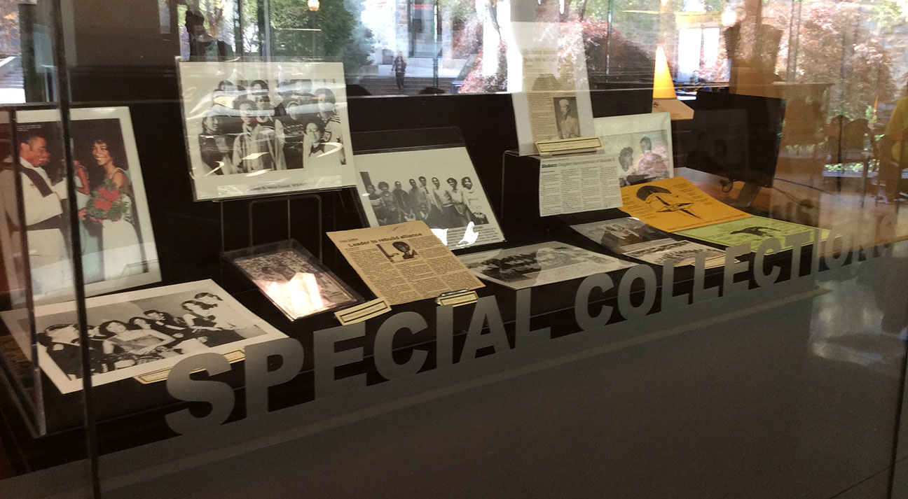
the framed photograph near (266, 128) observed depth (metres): 1.35
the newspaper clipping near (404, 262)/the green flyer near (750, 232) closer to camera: newspaper clipping
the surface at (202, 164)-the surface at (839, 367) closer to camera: surface at (202, 164)
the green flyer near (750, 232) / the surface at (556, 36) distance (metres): 0.47
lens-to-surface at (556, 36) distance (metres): 1.64
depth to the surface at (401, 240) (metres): 1.44
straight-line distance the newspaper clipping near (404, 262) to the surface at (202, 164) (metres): 0.29
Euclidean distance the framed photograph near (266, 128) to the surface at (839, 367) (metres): 1.20
